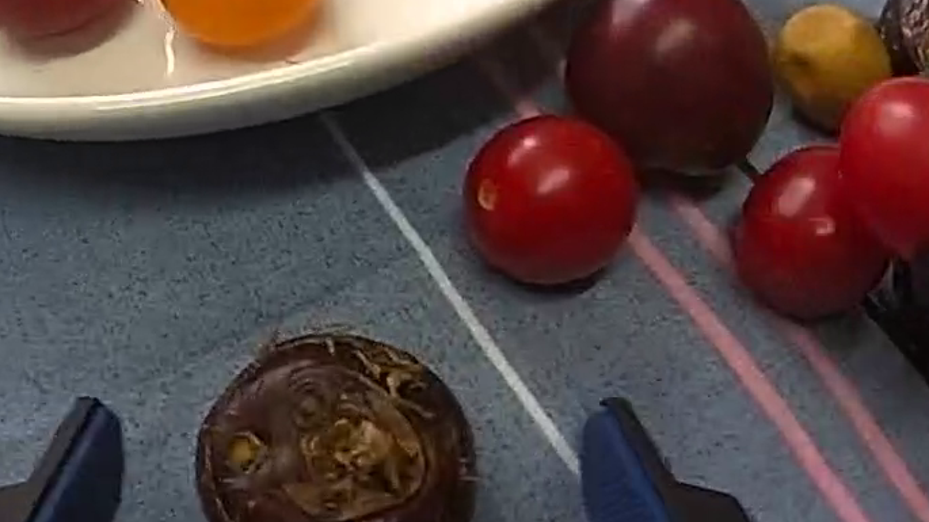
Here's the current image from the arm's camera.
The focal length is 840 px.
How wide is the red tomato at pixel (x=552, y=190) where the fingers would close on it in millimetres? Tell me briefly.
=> It's about 30 mm across.
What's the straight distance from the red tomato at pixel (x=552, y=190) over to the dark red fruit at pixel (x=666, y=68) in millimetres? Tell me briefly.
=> I'd say 31 mm.
